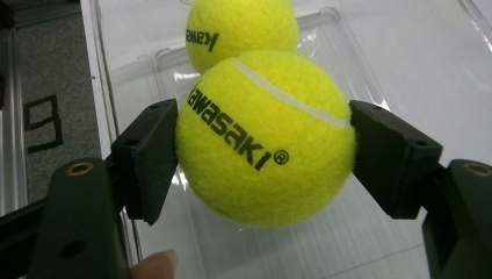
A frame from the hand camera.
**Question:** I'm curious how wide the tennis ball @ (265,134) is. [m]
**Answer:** Roughly 0.068 meters.

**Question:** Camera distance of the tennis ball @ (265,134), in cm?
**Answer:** Roughly 8.2 centimeters.

